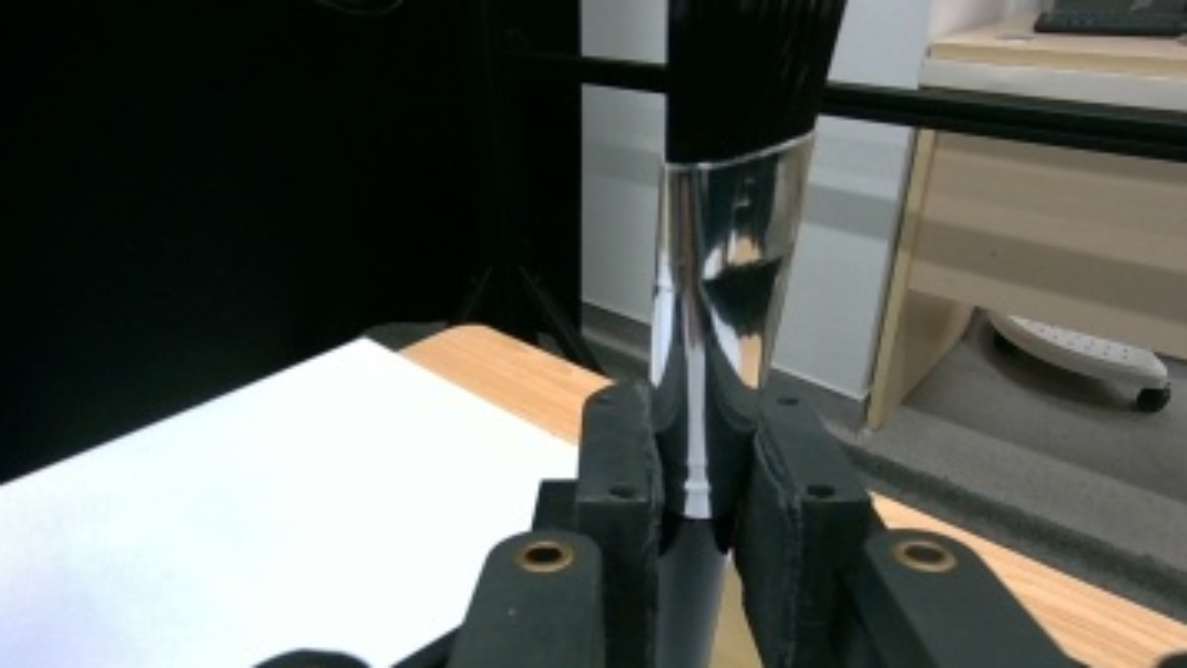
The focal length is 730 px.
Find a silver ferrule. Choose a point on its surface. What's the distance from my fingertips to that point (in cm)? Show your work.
Where the fingertips would meet: pixel (684, 440), depth ~ 11.2 cm
Silver ferrule: pixel (729, 204), depth ~ 6.7 cm
Ahead = object depth - fingertip depth = 6.7 - 11.2 = -4.5 cm
Right of the fingertips ~ 0.1 cm
Down from the fingertips ~ -2.5 cm
Straight-line distance = sqrt(ahead**2 + right**2 + down**2) = sqrt((-4.5)**2 + 0.1**2 + (-2.5)**2) = 5.1 cm
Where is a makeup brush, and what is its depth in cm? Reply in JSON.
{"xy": [749, 44], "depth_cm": 6.2}
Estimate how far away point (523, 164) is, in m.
1.369
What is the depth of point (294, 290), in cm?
115.0
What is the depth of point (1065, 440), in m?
1.482
